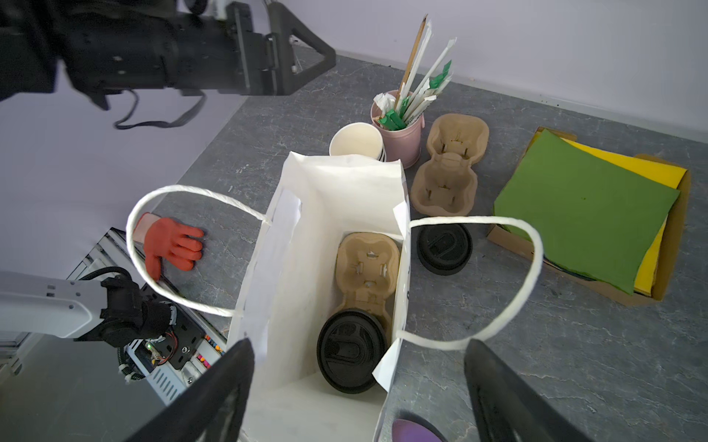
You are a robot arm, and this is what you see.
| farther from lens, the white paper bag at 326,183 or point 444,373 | point 444,373 |
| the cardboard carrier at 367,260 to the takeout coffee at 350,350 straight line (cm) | 17.3 |
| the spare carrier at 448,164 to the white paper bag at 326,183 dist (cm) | 26.4 |
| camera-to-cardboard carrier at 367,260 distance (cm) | 45.6 |
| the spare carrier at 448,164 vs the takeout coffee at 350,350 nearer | takeout coffee |
